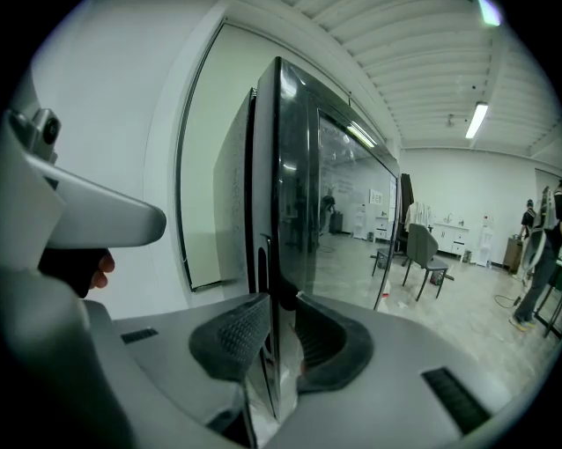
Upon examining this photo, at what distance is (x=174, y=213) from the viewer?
1.825ft

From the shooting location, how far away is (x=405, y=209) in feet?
7.580

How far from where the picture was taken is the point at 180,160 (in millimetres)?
542

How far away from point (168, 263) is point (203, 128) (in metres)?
0.718

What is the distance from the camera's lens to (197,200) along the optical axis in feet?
2.122

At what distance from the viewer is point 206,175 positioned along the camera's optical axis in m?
0.653

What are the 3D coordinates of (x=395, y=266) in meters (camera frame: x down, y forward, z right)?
(0.724, 1.819, 1.973)

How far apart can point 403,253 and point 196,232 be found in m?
3.453

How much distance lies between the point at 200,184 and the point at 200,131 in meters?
0.298

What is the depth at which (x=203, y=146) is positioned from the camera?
0.610 meters

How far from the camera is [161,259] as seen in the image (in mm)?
462

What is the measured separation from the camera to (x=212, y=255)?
736mm

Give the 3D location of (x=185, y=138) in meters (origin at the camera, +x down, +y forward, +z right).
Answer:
(-0.448, 0.539, -0.500)

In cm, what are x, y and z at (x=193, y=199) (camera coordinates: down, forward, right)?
(-13.4, 63.2, -46.7)

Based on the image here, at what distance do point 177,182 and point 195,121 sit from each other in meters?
0.360

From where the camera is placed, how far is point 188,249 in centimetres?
63.9
